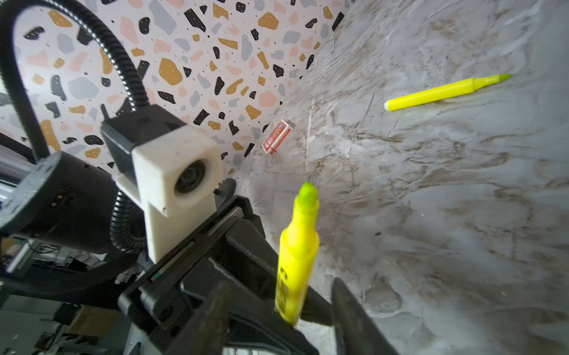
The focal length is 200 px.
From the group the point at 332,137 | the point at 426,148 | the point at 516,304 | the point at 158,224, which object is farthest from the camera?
the point at 332,137

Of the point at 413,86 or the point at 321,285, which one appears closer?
the point at 321,285

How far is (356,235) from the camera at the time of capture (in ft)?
0.812

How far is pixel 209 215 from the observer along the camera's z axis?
0.153 m

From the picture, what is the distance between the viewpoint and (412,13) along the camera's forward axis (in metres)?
0.370

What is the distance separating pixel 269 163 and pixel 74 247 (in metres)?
0.398

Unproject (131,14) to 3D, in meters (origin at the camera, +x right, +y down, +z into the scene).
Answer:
(-0.375, -0.384, 0.505)

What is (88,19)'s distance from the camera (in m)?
0.100

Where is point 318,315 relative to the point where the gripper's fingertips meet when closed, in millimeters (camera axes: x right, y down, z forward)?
(23, 23, 18)

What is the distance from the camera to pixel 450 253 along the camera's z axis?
0.176m

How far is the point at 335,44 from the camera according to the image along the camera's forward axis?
55.3 centimetres

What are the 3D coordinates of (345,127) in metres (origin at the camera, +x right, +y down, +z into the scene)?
(0.118, -0.080, 0.360)

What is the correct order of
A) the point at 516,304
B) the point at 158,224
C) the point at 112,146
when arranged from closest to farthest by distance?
the point at 112,146 < the point at 158,224 < the point at 516,304

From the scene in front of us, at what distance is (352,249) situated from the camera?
0.801ft

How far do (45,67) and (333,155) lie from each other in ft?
2.341

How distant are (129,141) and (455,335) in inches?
9.58

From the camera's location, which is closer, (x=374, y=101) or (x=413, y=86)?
(x=413, y=86)

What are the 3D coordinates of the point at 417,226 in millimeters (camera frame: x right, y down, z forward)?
(140, 49, 204)

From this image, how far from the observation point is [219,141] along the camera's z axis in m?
0.682

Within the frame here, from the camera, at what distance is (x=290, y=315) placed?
0.101 metres

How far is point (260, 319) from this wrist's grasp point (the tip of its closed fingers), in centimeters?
2.4

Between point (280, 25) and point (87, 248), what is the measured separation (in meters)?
0.689

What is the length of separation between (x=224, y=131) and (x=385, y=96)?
1.658ft

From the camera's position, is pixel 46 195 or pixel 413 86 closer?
pixel 46 195

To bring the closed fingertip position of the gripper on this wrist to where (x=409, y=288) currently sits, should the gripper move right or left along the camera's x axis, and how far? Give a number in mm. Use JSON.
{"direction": "right", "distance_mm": 121}

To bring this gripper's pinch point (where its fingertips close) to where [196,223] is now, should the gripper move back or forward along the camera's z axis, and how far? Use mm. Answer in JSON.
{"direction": "forward", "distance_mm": 48}

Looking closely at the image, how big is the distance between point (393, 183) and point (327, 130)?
0.605 ft
